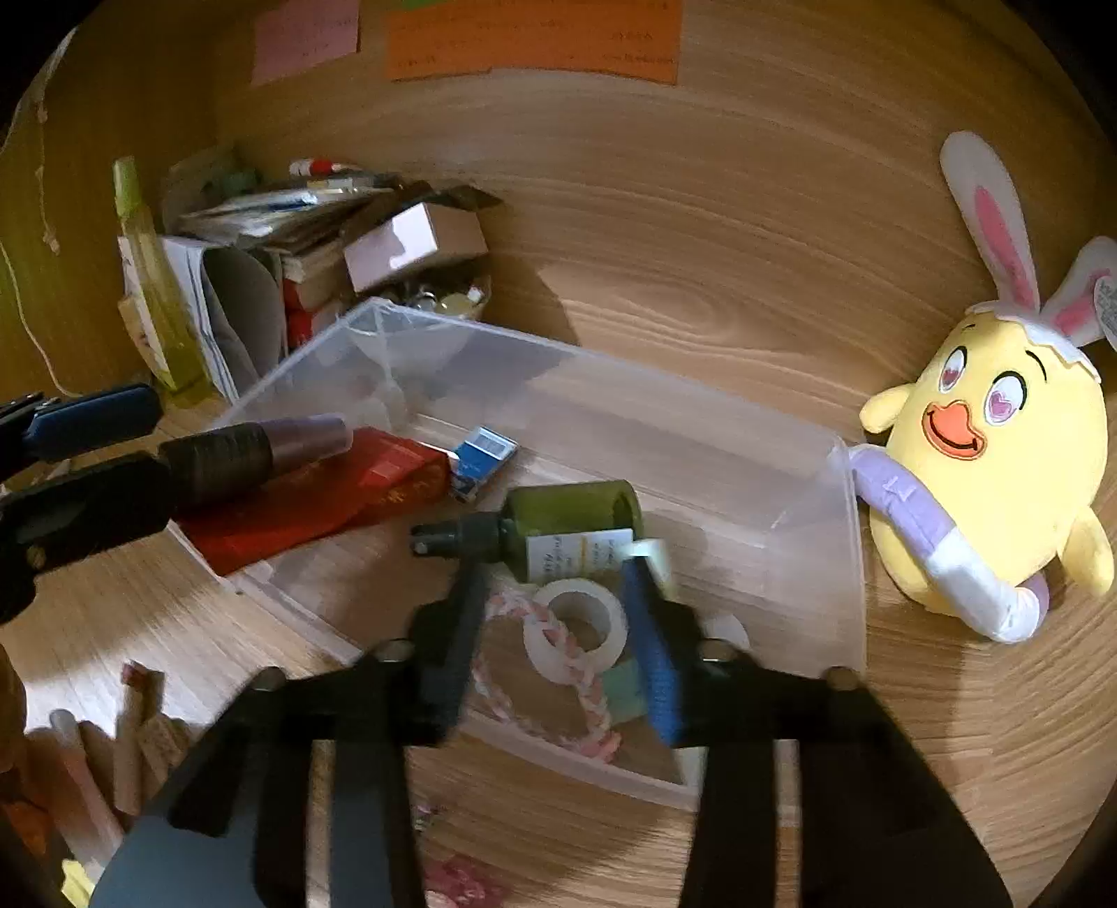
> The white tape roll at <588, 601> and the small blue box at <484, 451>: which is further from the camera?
small blue box
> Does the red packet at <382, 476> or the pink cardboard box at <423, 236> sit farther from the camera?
pink cardboard box
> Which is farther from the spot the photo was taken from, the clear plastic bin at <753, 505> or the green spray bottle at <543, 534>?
clear plastic bin
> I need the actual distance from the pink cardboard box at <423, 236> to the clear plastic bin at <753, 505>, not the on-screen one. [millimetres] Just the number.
241
